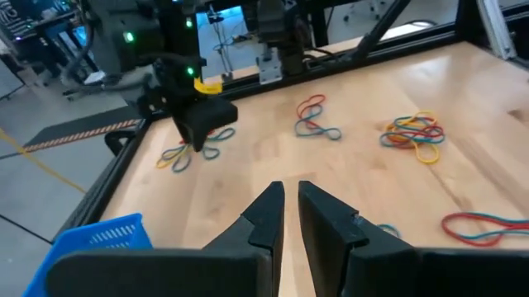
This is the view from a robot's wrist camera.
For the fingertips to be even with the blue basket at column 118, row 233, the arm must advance 18 centimeters.
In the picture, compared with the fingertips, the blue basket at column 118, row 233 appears lower.
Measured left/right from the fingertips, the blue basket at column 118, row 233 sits 20 centimeters to the left.
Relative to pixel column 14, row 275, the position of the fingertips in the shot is higher.
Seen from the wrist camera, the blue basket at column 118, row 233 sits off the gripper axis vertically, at 15 centimeters down.
